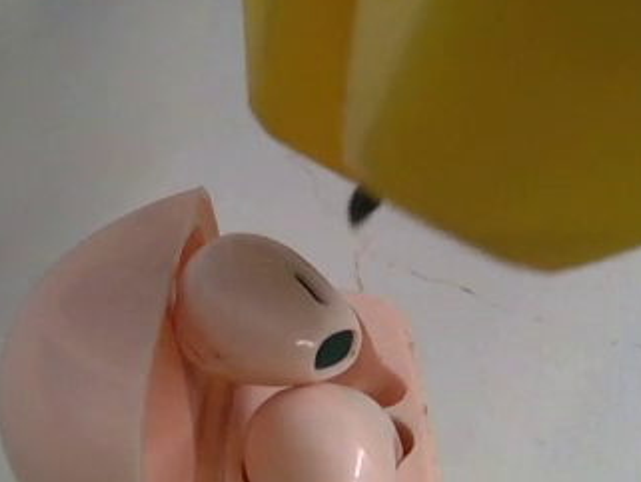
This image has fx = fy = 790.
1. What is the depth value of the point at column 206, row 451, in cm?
approx. 6.9cm
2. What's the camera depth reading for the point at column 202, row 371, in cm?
approx. 7.1cm
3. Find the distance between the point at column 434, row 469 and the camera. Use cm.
approx. 7.0cm
